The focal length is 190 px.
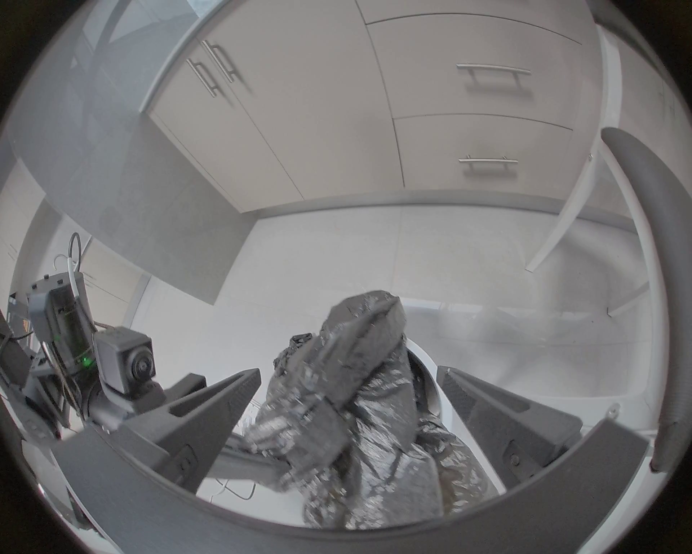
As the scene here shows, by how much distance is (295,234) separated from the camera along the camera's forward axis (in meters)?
0.783

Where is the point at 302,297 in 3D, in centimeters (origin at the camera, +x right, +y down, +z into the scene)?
(-14.5, 7.0, 61.3)

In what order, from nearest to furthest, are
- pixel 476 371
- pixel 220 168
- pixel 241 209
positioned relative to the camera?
pixel 476 371
pixel 220 168
pixel 241 209

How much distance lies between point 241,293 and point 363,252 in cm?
53.4

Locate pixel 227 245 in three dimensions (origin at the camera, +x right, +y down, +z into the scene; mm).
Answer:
(-573, -149, 807)

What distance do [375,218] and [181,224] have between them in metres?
0.774

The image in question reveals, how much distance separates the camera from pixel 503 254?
0.443 m

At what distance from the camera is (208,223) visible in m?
0.695

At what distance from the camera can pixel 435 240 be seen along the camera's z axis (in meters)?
0.543

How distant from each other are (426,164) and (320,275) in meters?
0.466

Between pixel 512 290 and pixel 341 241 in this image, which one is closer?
pixel 512 290

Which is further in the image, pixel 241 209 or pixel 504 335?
pixel 241 209

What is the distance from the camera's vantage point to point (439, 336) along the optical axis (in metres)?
0.418

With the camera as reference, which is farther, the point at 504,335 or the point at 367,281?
the point at 367,281

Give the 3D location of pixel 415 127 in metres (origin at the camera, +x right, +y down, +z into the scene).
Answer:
(0.162, -0.345, 0.344)

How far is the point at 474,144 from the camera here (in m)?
0.324

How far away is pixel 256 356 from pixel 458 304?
24.85 inches

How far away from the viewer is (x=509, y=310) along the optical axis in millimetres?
377

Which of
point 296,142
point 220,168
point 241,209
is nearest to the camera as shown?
point 296,142

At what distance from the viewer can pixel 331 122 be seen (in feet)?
1.265

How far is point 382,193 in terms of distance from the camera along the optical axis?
2.081ft

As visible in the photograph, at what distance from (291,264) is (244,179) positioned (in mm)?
388

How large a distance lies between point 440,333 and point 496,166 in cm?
44.6
